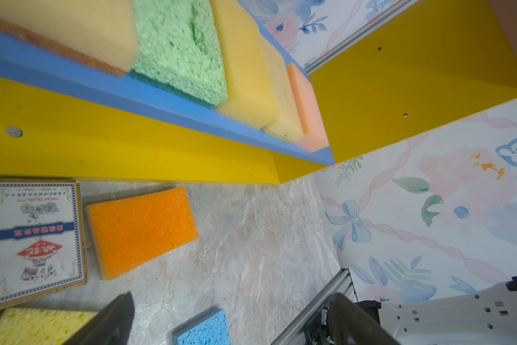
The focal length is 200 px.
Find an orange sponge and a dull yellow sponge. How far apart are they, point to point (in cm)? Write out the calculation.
Orange sponge: at (143, 225), depth ≈ 22.8 cm
Dull yellow sponge: at (285, 128), depth ≈ 22.5 cm
Gap in the image plane ≈ 18.8 cm
Depth gap = 22.8 - 22.5 = 0.3 cm
Straight-line distance = √(gap in the image plane² + depth gap²) = √(18.8² + 0.3²) = 18.8 cm
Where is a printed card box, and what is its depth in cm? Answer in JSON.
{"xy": [34, 253], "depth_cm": 15.9}
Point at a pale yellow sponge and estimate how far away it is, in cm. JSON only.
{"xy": [250, 105], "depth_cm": 17.3}
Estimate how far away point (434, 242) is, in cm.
59.0
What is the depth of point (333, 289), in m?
0.593
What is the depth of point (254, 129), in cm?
21.1
